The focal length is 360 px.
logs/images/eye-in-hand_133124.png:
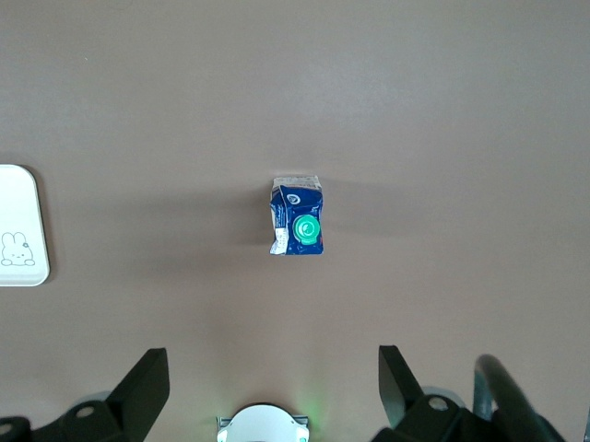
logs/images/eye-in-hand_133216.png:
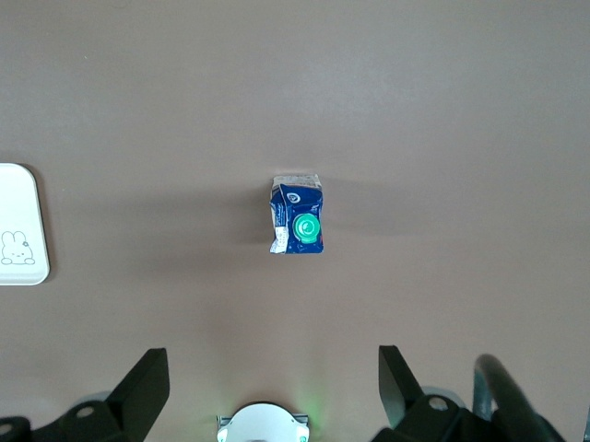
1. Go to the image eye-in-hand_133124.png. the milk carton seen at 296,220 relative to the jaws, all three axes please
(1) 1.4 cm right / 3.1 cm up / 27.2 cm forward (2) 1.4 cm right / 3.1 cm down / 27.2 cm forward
1
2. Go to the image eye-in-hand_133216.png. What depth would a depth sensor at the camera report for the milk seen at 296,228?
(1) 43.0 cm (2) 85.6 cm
1
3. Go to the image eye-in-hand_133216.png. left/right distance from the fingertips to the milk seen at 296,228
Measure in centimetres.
1.4 cm right.
